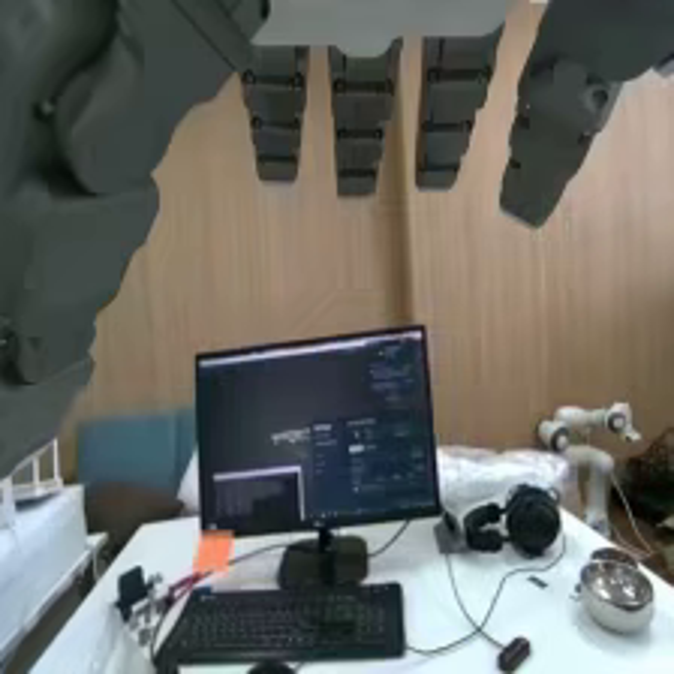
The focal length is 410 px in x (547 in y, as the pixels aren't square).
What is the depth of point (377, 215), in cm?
270.9
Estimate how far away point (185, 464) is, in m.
2.277
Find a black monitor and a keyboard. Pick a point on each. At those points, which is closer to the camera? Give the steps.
Black monitor: at (323, 437), depth ≈ 94.1 cm
Keyboard: at (350, 621), depth ≈ 75.5 cm
Depths: 75.5 < 94.1
Closer: keyboard
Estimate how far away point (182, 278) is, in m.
2.589
